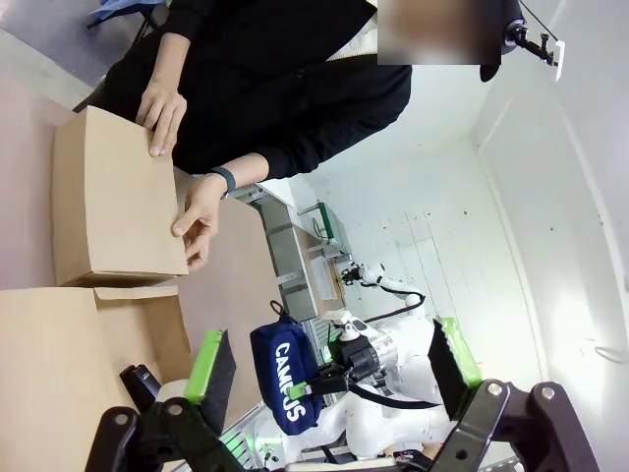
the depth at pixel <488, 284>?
roughly 3131 millimeters
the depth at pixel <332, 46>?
roughly 637 millimeters
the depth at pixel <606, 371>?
roughly 1910 millimeters
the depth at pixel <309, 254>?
roughly 2064 millimeters
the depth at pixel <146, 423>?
roughly 85 millimeters
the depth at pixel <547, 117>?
roughly 2110 millimeters
